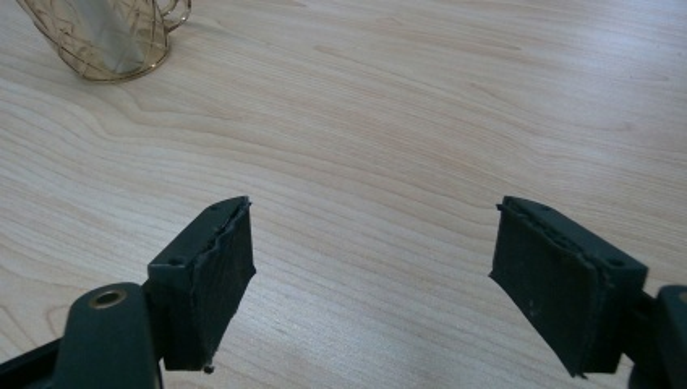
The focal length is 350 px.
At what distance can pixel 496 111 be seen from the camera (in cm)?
22.1

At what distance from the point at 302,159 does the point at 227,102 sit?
0.235ft

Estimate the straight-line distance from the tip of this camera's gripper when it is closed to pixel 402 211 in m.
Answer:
0.069

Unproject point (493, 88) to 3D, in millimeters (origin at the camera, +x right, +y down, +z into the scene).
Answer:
(101, -71, 235)

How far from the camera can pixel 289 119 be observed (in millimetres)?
218

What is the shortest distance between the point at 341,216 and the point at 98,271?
11.5 centimetres

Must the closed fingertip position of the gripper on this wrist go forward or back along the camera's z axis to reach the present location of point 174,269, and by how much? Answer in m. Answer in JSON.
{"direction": "back", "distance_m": 0.049}

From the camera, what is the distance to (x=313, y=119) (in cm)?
21.8

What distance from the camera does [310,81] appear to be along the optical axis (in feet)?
0.787

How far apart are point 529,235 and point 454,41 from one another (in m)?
0.228

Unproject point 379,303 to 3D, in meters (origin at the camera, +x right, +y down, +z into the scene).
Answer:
(0.016, 0.047, 0.150)

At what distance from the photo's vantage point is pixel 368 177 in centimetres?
19.1

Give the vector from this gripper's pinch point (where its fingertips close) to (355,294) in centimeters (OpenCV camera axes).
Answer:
(-0.3, 3.7, 4.1)

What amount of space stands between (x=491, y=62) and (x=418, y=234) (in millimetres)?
157

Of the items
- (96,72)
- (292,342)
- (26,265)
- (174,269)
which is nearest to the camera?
(174,269)

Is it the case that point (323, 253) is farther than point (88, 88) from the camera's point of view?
No

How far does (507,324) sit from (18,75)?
34.1 centimetres

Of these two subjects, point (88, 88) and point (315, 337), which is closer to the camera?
point (315, 337)

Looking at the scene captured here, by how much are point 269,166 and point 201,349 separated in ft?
0.449

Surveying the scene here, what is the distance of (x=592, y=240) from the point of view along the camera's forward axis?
72 mm

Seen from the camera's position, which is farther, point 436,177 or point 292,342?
point 436,177

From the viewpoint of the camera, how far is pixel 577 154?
20.0cm

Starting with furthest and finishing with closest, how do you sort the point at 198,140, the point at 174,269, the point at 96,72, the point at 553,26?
the point at 553,26 > the point at 96,72 > the point at 198,140 > the point at 174,269

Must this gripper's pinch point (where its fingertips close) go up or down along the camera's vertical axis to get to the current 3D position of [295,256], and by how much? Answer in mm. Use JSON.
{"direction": "down", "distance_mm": 23}

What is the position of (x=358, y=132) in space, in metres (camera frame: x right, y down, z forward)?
(0.010, -0.037, 0.211)

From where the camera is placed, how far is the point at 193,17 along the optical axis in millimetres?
291

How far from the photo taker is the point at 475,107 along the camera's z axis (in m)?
0.223
